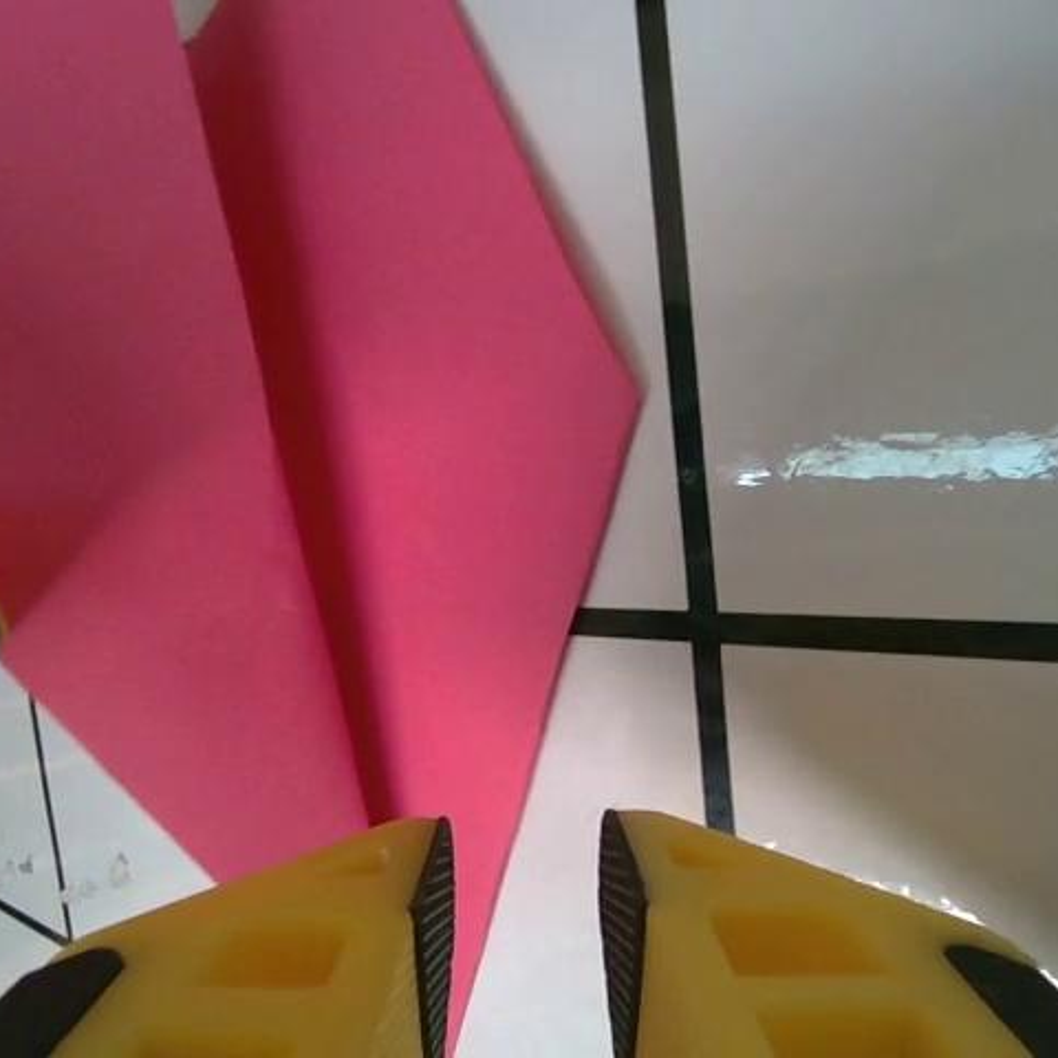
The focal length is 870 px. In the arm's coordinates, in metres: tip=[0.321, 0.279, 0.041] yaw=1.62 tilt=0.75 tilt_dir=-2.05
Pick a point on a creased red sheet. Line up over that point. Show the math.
Creased red sheet: pixel (433, 406)
Where the gripper would land: (658, 778)
Offset right in the image ≈ -0.036 m
Offset up in the image ≈ 0.050 m
Image right, in the arm's axes = (cos(yaw), sin(yaw)) = (cos(1.62), sin(1.62)) = (-0.049, 0.999)
Image up, in the arm's axes = (-sin(yaw), cos(yaw)) = (-0.999, -0.049)
Move = offset right × image right + offset up × image up = -0.036 × (-0.049, 0.999) + 0.050 × (-0.999, -0.049) = (-0.048, -0.038) m
Target = tip + move = (0.321, 0.279) + (-0.048, -0.038) = (0.273, 0.241) m
Distance to move = √((-0.048)² + (-0.038)²) = 0.061 m
Lined up to begin with (within 0.02 m)? 0.061 ≥ 0.02, so no
